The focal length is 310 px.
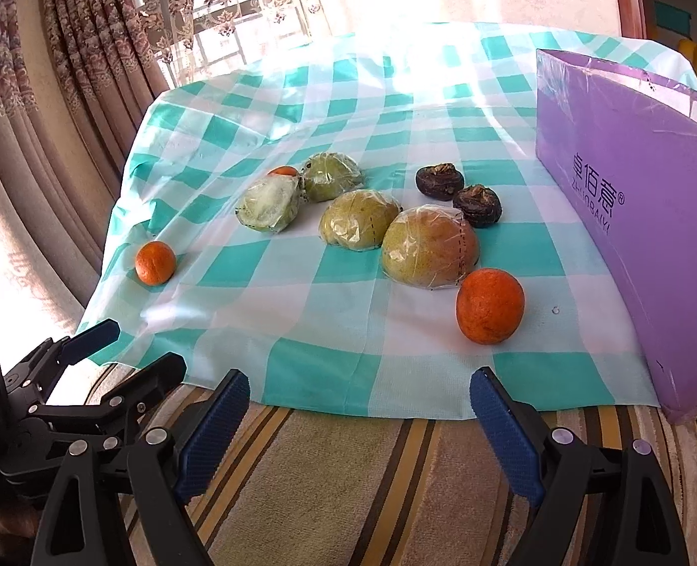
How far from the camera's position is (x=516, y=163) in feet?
0.868

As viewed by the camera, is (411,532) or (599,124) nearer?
(411,532)

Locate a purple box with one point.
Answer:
(660, 209)

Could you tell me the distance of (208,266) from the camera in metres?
0.270

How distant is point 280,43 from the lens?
1152mm

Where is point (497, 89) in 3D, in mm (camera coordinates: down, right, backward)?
(-359, 269, -439)

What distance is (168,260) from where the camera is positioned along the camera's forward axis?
0.887 feet

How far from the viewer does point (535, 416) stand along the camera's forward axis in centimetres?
7.2

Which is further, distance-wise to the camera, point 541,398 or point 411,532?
point 541,398

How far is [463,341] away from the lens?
5.93 inches

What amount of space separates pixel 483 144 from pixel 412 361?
11.25 inches

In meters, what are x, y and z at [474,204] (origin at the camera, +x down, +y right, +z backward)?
(-0.056, 0.088, -0.201)

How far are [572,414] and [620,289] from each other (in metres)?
0.093

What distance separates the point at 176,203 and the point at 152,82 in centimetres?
76.9

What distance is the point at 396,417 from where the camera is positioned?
0.416 ft

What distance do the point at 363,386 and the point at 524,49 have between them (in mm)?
685

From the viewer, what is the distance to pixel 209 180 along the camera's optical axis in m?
0.463

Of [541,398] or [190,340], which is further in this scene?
[190,340]

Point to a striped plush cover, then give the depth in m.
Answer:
(359,485), 0.100 m
